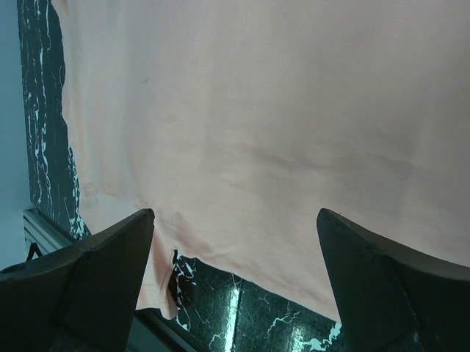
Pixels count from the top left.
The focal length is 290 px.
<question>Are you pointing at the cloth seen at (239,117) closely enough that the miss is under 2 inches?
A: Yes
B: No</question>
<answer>A</answer>
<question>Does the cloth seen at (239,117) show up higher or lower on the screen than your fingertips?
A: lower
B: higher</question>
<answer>B</answer>
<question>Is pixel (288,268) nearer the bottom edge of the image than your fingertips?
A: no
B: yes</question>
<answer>B</answer>
